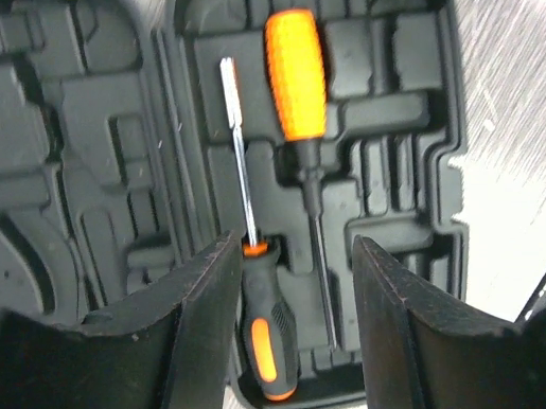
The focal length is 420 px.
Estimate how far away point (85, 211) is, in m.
0.231
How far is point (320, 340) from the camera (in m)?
0.262
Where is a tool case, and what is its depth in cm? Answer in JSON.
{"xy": [100, 176], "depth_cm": 21.1}
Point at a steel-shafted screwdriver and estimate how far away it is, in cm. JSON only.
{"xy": [293, 40], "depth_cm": 20.5}
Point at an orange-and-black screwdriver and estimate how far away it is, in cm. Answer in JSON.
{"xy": [269, 324], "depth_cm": 23.4}
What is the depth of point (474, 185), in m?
0.269
